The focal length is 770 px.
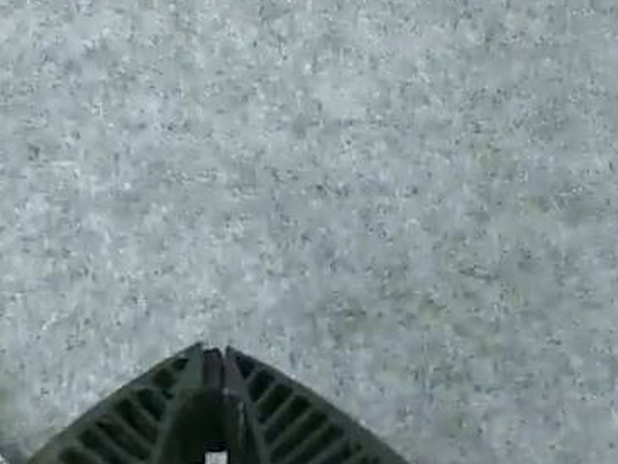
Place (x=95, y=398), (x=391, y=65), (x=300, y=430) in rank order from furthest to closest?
(x=391, y=65)
(x=95, y=398)
(x=300, y=430)

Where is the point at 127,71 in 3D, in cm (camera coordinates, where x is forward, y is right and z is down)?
(20.7, -4.9, -4.3)

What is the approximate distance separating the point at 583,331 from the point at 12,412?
0.478ft

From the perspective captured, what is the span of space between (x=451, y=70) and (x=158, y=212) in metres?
0.094

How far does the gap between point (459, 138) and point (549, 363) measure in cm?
6.6

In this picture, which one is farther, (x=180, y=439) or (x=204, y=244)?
(x=204, y=244)

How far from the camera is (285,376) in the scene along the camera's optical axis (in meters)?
0.123

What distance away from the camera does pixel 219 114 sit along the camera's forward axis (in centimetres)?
20.8

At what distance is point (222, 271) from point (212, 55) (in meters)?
0.062

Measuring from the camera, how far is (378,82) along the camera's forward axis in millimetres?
220

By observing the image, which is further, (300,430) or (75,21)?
(75,21)

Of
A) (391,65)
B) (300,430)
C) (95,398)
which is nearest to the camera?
(300,430)

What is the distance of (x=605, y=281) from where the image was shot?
0.692ft

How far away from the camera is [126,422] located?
10.8 centimetres

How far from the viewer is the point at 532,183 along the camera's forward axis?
217mm

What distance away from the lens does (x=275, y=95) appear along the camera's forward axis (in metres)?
0.213

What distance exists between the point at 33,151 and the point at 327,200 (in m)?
0.078

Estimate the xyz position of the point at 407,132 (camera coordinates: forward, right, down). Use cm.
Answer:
(21.6, 2.7, -2.7)

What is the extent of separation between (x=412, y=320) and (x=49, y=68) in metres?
0.117

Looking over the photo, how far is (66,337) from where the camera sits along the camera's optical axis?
0.603 ft

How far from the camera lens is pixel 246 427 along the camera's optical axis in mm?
117

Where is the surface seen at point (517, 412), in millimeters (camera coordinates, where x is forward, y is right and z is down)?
(195, 53, 46)

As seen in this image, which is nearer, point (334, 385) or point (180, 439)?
point (180, 439)
